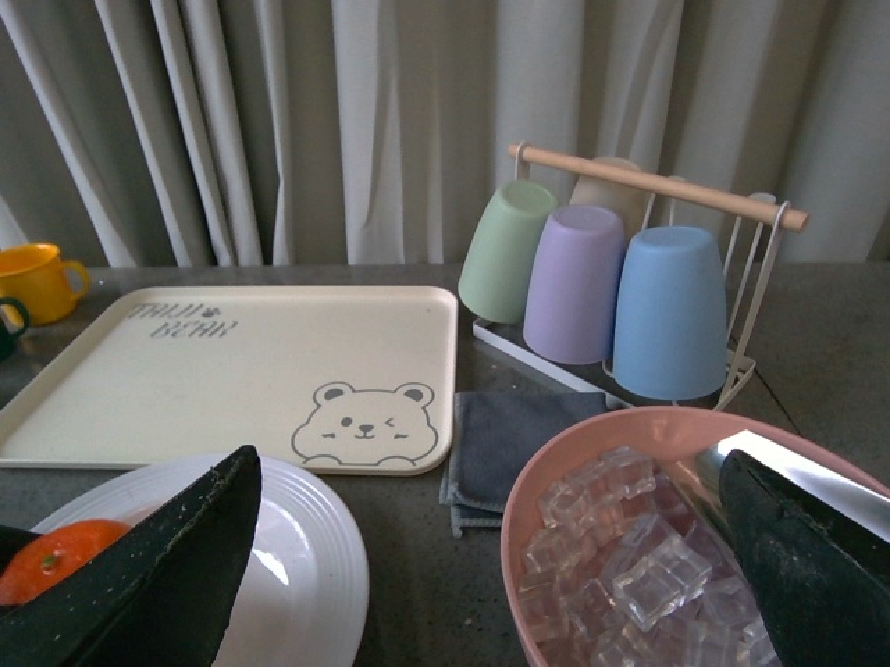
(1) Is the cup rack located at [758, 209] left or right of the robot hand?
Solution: right
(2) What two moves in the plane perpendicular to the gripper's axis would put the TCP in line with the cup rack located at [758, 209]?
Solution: 20.1 cm to the right, 3.9 cm down
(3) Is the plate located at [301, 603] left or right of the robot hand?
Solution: left
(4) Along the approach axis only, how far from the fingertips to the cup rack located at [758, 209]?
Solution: about 28.7 cm
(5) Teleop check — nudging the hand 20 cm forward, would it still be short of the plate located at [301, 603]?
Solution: no
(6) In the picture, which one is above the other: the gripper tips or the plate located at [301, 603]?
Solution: the gripper tips
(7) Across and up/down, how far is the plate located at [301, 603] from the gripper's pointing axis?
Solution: 8.8 cm to the left, 21.0 cm down
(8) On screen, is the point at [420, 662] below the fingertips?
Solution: yes
